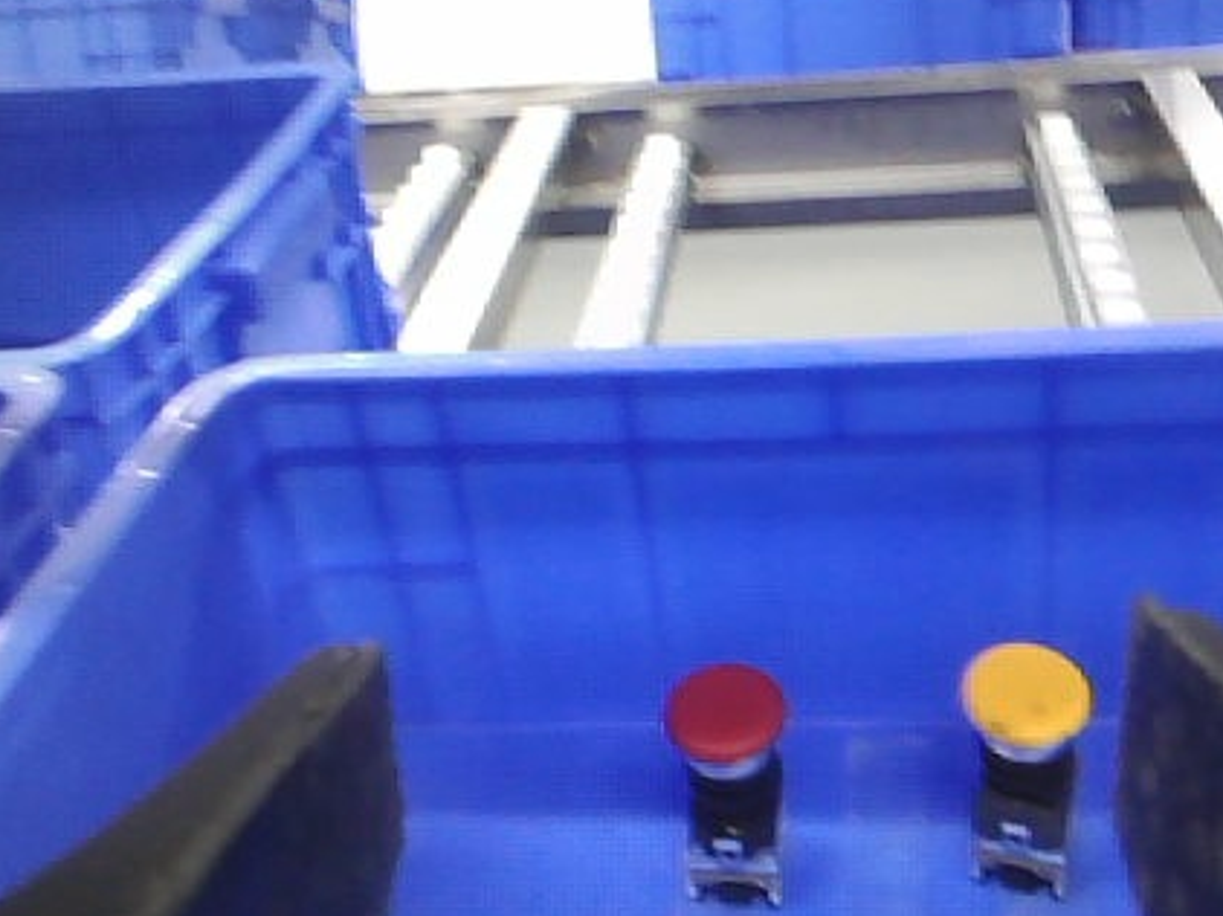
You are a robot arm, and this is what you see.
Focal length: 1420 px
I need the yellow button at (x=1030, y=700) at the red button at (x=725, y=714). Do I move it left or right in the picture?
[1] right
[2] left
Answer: 2
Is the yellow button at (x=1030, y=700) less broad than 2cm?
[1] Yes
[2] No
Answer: 2
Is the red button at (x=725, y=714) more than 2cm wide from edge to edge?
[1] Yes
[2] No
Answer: 1
